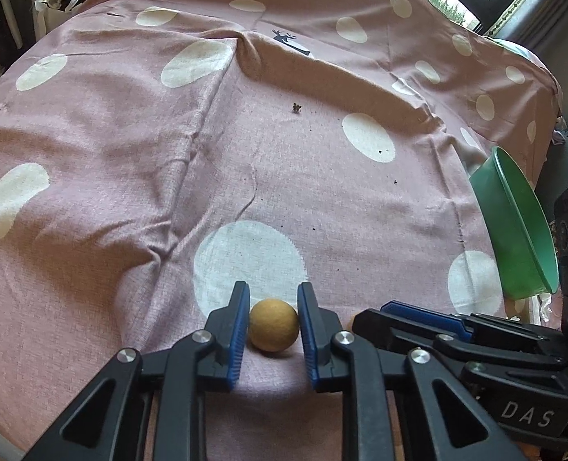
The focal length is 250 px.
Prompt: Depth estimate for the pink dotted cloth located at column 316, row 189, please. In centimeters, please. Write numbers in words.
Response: eighteen centimetres

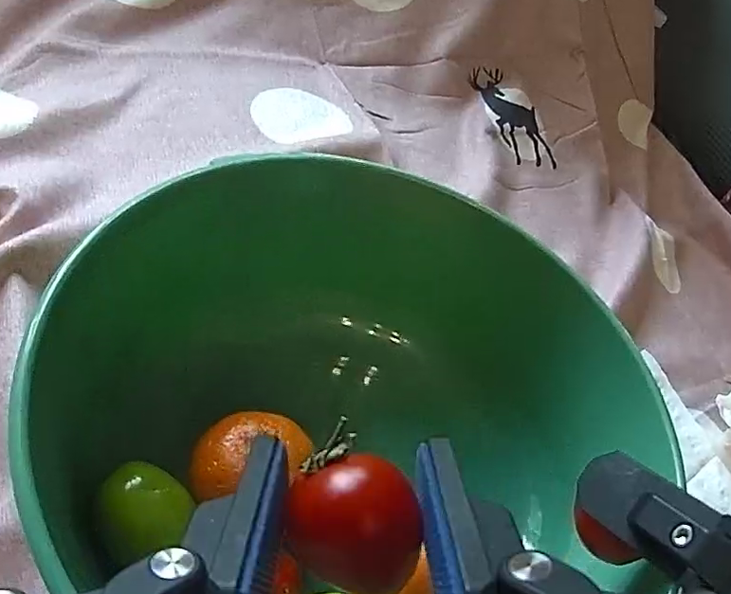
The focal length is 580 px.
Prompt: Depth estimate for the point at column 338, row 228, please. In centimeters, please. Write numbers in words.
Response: twenty-two centimetres

